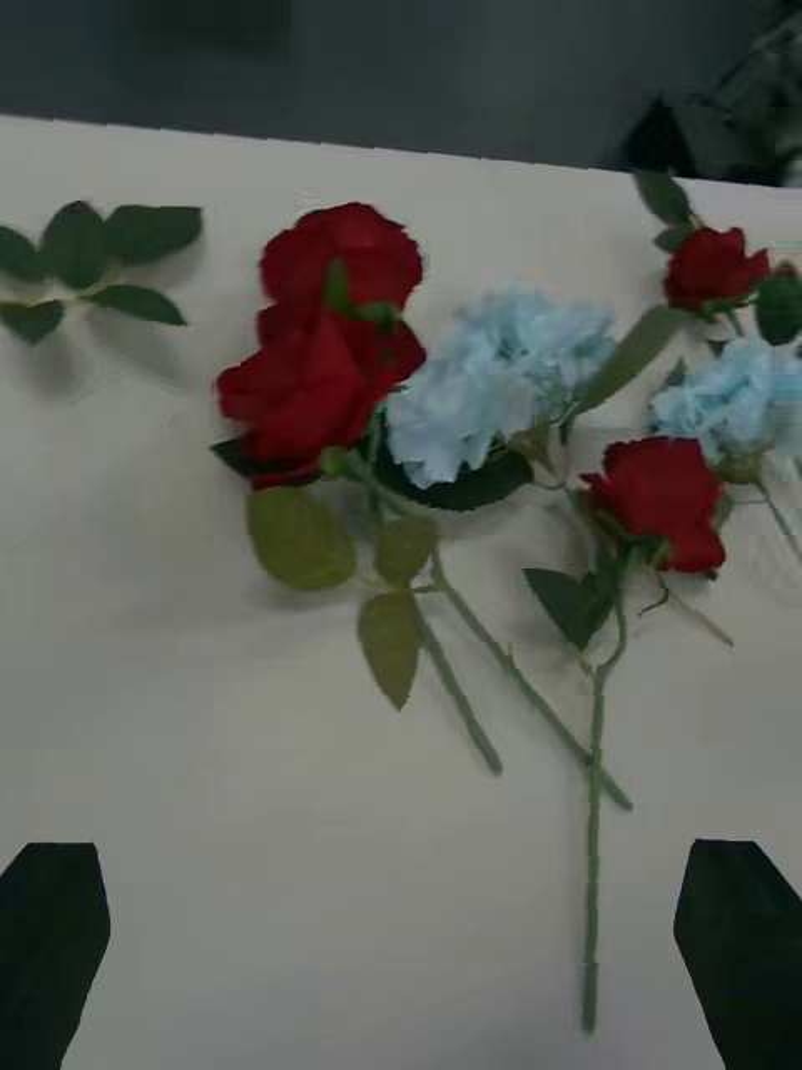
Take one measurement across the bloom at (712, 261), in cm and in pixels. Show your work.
Real span: about 6.3 cm
Endpoints: (703, 227), (723, 298)
Apparent span = sqrt((723 - 703)^2 + (298 - 227)^2) = 74 px
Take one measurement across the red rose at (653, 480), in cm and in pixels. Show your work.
Real span: about 8.3 cm
Endpoints: (614, 444), (721, 543)
Apparent span = sqrt((721 - 614)^2 + (543 - 444)^2) = 146 px
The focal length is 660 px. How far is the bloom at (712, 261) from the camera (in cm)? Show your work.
Distance = focal length * real span / apparent span = 660 * 6.3 / 74 = 56.2 cm
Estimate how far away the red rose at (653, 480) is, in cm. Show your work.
Distance = focal length * real span / apparent span = 660 * 8.3 / 146 = 37.5 cm
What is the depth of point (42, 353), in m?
0.31
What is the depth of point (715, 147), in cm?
218.2
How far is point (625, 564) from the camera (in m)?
0.39
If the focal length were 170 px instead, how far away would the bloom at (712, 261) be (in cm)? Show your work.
Distance = focal length * real span / apparent span = 170 * 6.3 / 74 = 14.5 cm
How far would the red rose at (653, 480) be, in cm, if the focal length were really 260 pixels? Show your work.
Distance = focal length * real span / apparent span = 260 * 8.3 / 146 = 14.8 cm
